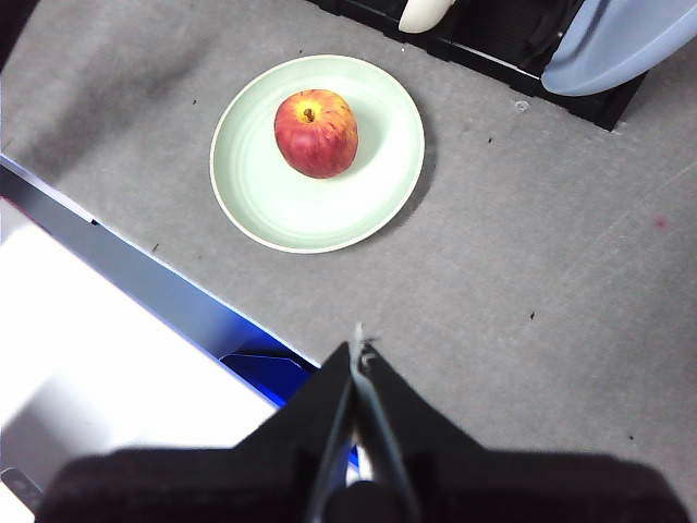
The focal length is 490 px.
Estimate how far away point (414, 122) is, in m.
0.448
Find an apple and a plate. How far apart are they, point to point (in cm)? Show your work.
Apple: at (316, 134), depth ≈ 40.0 cm
Plate: at (369, 185), depth ≈ 45.3 cm
Difference in the image plane ≈ 5.6 cm
Depth difference = 45.3 - 40.0 = 5.3 cm
Distance = √(difference in the image plane² + depth difference²) = √(5.6² + 5.3²) = 7.7 cm
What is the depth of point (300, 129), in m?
0.402
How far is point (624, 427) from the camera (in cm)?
37.4
